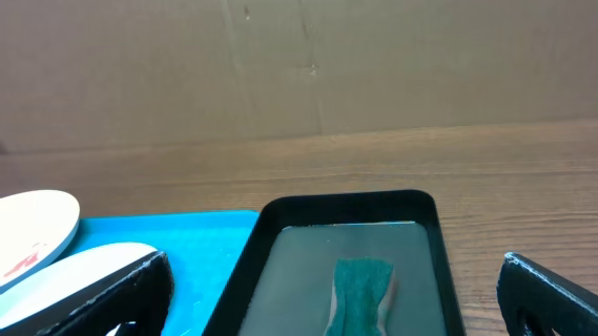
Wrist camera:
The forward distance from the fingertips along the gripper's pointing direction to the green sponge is 134 mm.
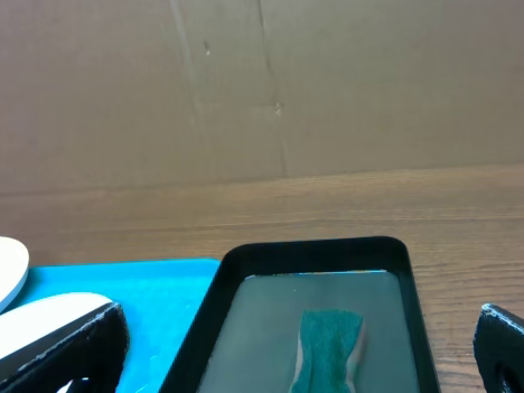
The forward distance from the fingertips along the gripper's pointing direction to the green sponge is 147 mm.
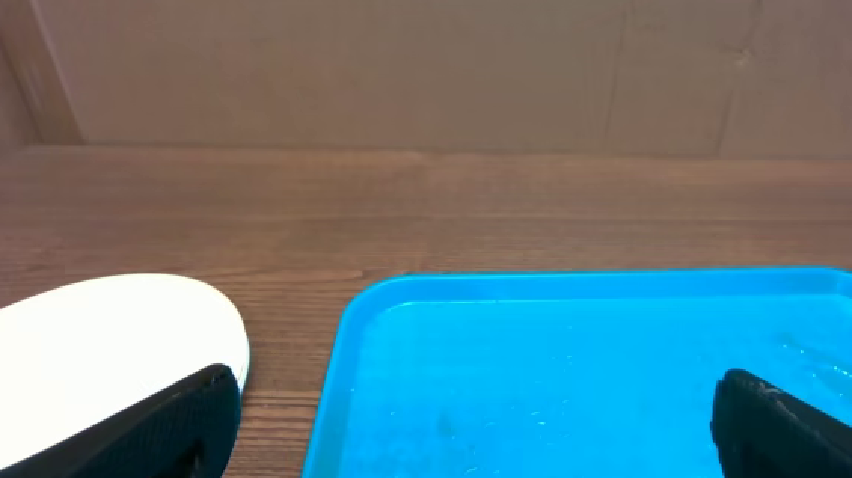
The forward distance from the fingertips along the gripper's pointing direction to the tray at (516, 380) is 156 mm.
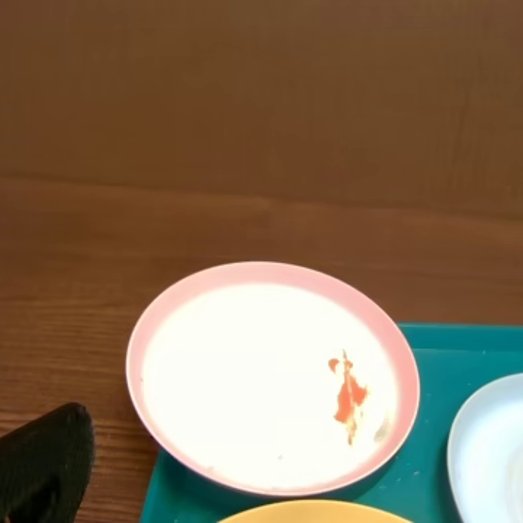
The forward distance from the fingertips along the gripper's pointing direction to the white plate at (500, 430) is 148 mm.
